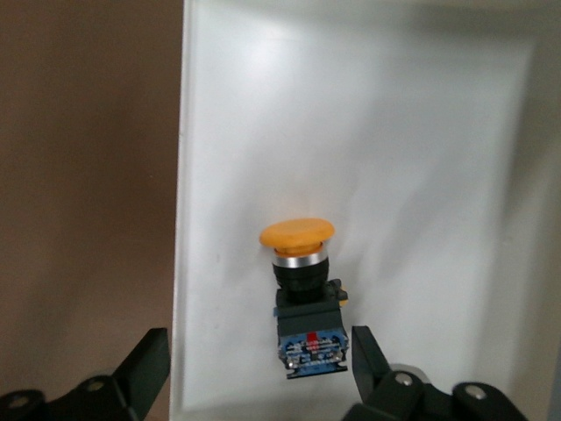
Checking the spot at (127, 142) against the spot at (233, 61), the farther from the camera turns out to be the spot at (127, 142).
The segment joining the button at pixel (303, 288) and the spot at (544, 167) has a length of 161 millimetres.
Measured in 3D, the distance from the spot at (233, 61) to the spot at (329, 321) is 158 millimetres.
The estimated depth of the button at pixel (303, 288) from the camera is 188 millimetres.
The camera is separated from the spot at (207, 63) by 200 millimetres.
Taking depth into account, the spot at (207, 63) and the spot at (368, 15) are 99 millimetres apart.
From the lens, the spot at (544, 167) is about 200 millimetres away.
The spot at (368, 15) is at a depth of 197 millimetres.
